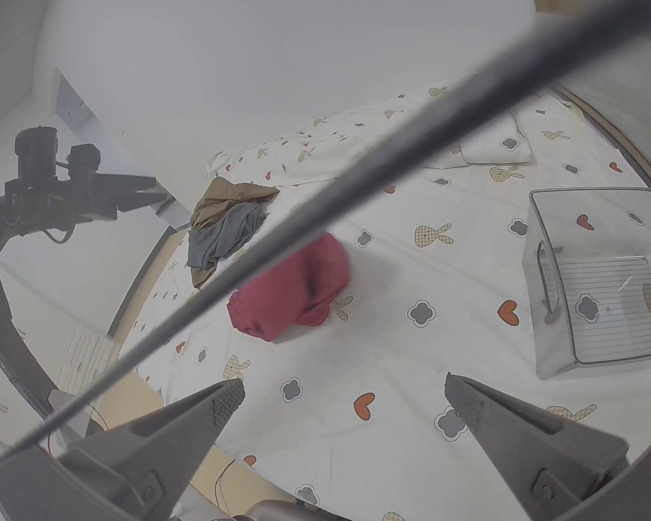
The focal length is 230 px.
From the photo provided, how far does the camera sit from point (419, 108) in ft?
2.428

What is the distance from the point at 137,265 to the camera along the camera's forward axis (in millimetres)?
2626

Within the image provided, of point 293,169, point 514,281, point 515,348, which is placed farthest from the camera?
point 293,169

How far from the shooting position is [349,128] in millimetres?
900

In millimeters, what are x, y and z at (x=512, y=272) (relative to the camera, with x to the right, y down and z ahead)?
(319, 17, 313)

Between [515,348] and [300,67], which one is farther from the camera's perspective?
[300,67]

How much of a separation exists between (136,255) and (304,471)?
3485mm

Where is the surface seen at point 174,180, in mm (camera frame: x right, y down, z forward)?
(-1492, -784, 1972)

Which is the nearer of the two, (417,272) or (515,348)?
(515,348)

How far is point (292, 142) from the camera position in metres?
1.006

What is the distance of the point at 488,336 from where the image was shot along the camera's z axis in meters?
0.282

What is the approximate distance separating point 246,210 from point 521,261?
818 mm

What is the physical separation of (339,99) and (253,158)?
54.7 centimetres

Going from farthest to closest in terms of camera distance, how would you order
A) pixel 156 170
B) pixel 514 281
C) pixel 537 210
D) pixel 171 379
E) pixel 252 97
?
pixel 156 170, pixel 252 97, pixel 171 379, pixel 514 281, pixel 537 210

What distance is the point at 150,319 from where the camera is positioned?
35.16 inches

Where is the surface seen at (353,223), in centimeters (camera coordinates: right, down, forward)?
(7.3, -9.7, 58.2)

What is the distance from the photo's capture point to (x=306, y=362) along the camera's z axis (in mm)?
413

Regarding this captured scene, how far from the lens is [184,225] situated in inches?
115.02

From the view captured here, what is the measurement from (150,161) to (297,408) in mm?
2507

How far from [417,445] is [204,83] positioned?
5.892 ft

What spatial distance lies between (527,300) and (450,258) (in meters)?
0.159

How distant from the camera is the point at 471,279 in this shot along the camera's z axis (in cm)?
34.8
